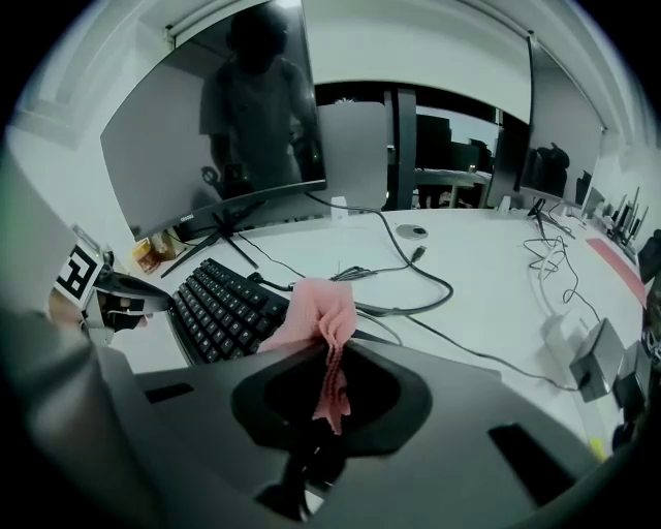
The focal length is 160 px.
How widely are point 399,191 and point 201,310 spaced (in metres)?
0.753

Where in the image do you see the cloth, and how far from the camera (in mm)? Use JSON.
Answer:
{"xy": [316, 310], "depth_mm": 115}

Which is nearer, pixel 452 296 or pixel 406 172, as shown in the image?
pixel 452 296

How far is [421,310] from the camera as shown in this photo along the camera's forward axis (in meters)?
0.141

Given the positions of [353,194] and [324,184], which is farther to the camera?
[353,194]

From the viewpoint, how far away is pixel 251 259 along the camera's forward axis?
0.281 meters

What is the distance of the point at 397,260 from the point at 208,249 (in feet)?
1.504

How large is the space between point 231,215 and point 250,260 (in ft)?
0.582

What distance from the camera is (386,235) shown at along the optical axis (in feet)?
1.001

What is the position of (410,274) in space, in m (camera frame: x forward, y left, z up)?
(0.212, -0.111, -0.017)

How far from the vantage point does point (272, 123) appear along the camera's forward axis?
0.585ft

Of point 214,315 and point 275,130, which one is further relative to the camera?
point 275,130

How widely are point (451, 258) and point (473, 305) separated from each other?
3.74 inches

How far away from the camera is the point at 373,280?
212 millimetres

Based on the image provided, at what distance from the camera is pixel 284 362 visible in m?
0.069

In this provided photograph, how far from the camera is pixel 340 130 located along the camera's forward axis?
0.259 m

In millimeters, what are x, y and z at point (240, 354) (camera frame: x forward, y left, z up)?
(119, 86, -85)

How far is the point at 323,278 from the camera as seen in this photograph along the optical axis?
0.230 meters

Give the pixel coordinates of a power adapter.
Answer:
(597, 356)

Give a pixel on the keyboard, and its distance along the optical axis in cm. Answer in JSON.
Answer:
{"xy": [221, 305], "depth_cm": 16.8}
